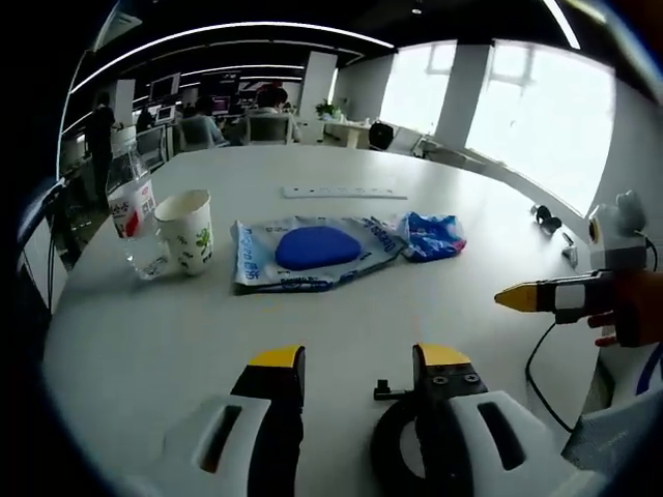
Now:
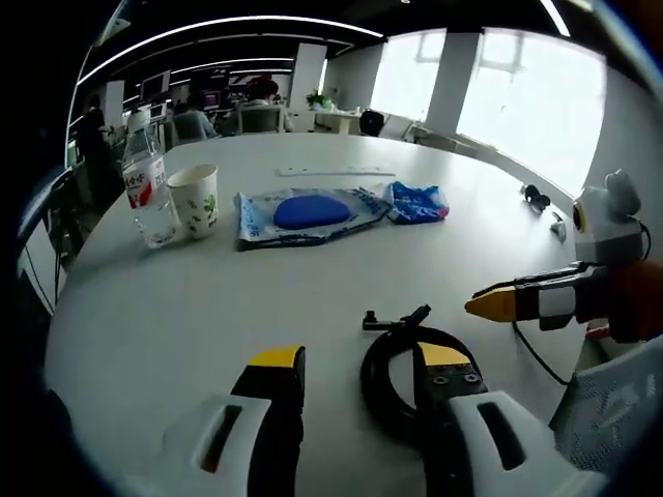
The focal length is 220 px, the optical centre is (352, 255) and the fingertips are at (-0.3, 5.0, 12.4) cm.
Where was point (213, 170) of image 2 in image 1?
[207, 198]
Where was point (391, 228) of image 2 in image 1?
[405, 267]
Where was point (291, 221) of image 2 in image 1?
[295, 259]
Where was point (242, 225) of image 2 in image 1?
[239, 264]
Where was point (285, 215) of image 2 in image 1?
[288, 252]
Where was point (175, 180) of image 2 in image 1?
[163, 211]
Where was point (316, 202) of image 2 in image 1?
[323, 235]
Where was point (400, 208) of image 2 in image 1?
[415, 244]
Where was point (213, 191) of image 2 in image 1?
[207, 223]
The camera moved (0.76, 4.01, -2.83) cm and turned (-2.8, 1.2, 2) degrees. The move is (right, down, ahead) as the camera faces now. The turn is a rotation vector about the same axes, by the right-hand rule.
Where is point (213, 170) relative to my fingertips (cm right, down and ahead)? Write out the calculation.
Same point in image 1: (207, 198)
Lens distortion: too large to triangulate
Depth ≈ 22.0 cm
Right of the camera ≈ -17.3 cm
Down from the camera ≈ -10.6 cm
From the fingertips = (right, down, depth) - fingertips = (-17.3, -10.6, 22.0) - (-0.3, 5.0, 12.4) = (-17.0, -15.6, 9.6) cm
Would closing now pinch that exact spot? no
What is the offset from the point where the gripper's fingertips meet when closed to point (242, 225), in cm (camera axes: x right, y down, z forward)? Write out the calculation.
Same point in image 1: (239, 264)
Lens distortion: too large to triangulate
Depth ≈ 24.1 cm
Right of the camera ≈ -13.2 cm
Down from the camera ≈ -3.6 cm
From the fingertips = (right, down, depth) - fingertips = (-13.2, -3.6, 24.1) - (-0.3, 5.0, 12.4) = (-12.9, -8.6, 11.7) cm
Would closing now pinch that exact spot? no
